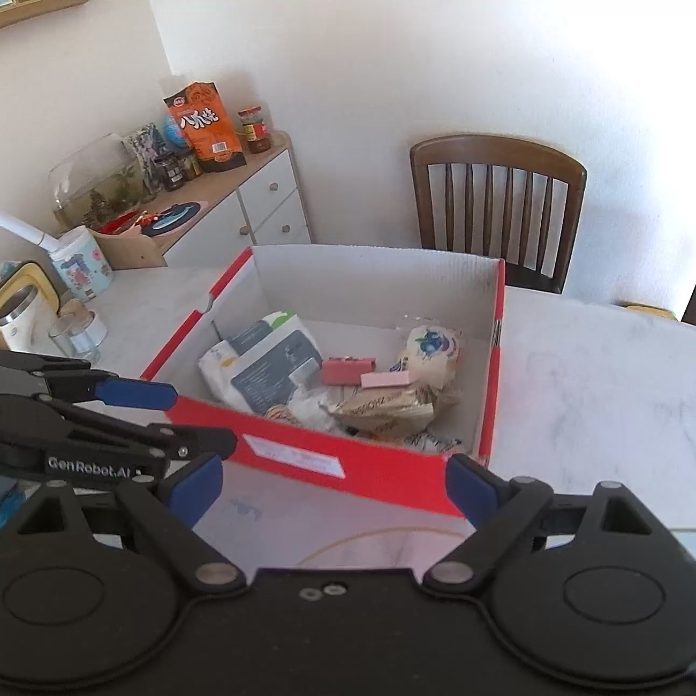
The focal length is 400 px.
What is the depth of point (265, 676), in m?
0.037
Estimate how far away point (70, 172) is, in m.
0.687
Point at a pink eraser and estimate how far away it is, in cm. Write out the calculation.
Position in the image: (387, 379)
Edges: (361, 381), (410, 378)
Size in pixels = sqrt((410 - 361)^2 + (381 - 378)^2) = 49 px
Actual size ≈ 4.2 cm
Depth = focal length * actual size / size in pixels = 400 * 4.2 / 49 = 34.3 cm
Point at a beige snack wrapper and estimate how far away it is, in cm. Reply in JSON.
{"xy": [387, 409], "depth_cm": 31.2}
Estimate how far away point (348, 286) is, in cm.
43.4
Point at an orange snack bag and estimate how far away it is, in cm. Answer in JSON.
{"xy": [205, 125], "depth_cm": 86.8}
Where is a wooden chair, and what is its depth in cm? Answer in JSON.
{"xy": [500, 152], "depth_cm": 83.1}
